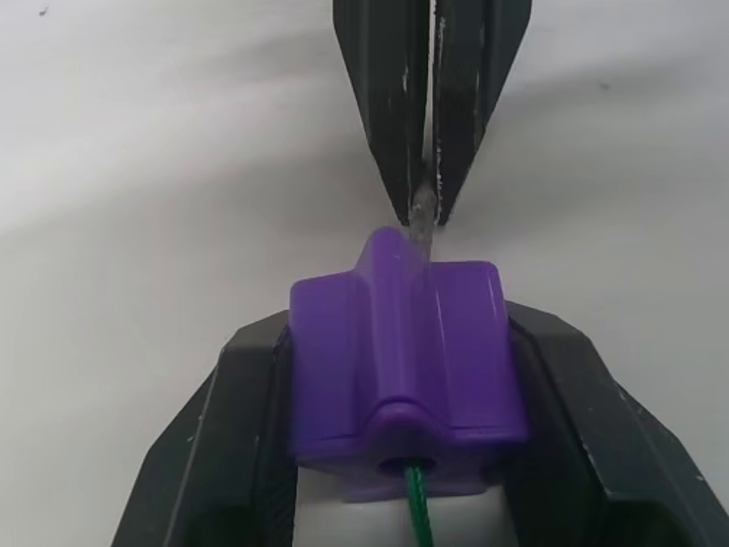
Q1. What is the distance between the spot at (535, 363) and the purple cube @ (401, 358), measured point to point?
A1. 0.7 inches

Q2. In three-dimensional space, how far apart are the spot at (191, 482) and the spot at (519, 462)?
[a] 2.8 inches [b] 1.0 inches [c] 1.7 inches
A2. c

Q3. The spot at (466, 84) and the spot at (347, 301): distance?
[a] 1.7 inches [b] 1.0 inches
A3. a

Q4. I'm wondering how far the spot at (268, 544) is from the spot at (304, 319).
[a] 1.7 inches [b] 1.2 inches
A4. b

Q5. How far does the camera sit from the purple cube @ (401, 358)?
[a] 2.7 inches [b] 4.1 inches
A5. a

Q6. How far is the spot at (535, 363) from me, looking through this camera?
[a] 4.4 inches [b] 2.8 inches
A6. b

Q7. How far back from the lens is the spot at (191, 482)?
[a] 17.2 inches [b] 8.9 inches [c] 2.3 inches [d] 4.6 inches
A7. c

